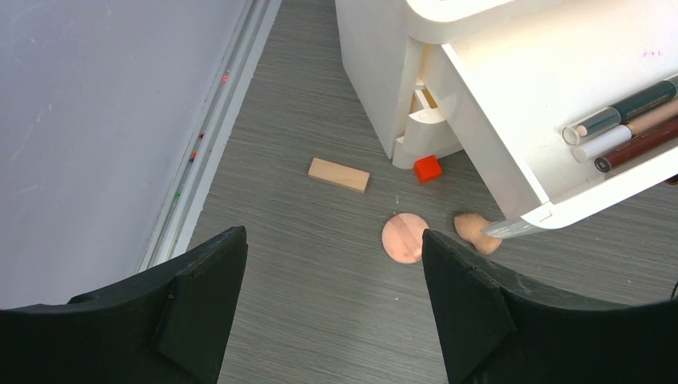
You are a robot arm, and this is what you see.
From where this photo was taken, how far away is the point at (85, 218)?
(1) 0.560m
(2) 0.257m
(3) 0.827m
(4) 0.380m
4
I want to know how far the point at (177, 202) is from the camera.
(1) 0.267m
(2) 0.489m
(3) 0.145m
2
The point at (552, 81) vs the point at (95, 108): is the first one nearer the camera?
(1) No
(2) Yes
2
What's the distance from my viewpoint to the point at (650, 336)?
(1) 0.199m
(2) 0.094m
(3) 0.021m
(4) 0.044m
4
